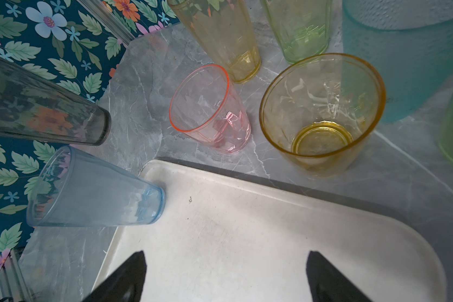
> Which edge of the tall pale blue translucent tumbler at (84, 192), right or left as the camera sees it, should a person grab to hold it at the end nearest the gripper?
right
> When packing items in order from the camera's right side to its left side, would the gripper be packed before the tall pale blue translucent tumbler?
yes
